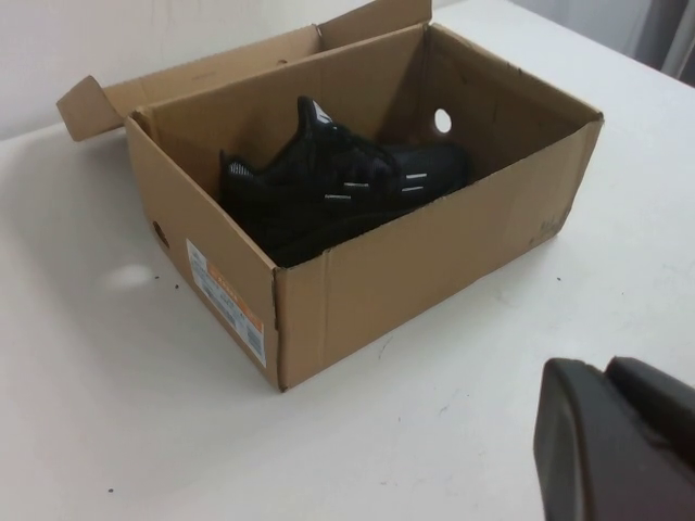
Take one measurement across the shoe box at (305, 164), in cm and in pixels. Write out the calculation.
Physical span ≈ 33.3 cm
Opposite edges: (162, 248), (494, 56)
Apparent span = √((494 - 162)² + (248 - 56)²) = 384 px
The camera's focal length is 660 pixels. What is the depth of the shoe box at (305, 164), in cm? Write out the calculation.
Distance = focal length · physical span / apparent span = 660 · 33.3 / 384 = 57.2 cm
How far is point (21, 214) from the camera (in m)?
0.606
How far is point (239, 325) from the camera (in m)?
0.474
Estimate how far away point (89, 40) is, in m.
0.709
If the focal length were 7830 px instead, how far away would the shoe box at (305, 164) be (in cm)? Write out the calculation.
Distance = focal length · physical span / apparent span = 7830 · 33.3 / 384 = 679.0 cm
